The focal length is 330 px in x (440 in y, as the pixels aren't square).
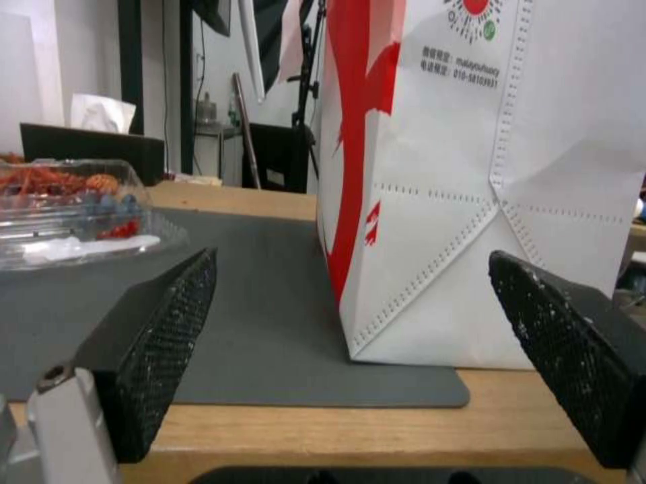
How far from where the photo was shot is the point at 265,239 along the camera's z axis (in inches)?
18.05

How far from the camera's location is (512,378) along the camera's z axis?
23.3cm

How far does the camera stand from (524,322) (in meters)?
0.101

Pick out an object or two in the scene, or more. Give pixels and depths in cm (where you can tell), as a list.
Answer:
- bag (471, 169): 21.1 cm
- clear box (74, 208)

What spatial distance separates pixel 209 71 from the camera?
8.322ft

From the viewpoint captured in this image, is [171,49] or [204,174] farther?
[204,174]

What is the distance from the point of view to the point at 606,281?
230mm

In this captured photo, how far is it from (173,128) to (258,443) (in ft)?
4.363

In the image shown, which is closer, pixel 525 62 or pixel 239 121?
pixel 525 62

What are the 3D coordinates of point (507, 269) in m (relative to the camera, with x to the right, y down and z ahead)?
(0.062, 0.008, 0.110)

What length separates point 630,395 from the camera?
0.069 m

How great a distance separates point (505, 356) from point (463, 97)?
0.142m

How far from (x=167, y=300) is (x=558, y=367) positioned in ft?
0.347

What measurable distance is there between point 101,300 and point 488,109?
0.325m

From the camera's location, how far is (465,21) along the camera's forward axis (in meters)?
0.195

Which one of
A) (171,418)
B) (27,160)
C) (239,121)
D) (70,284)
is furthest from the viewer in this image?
(239,121)

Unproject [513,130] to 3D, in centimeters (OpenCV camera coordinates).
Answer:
(12.1, -5.3, 20.9)

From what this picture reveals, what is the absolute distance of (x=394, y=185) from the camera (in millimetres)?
208
